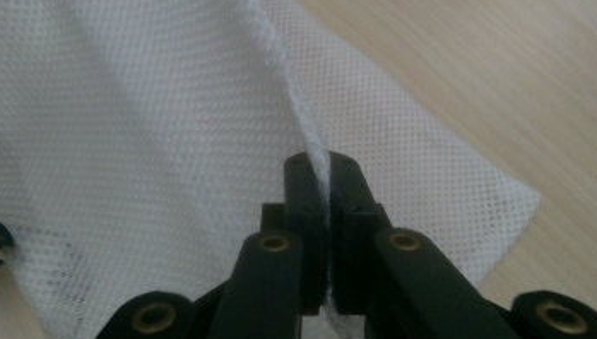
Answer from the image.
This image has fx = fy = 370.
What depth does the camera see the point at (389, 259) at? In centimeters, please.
6.7 cm
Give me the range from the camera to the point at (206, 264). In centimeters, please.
16.3 cm
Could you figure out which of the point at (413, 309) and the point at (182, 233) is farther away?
The point at (182, 233)
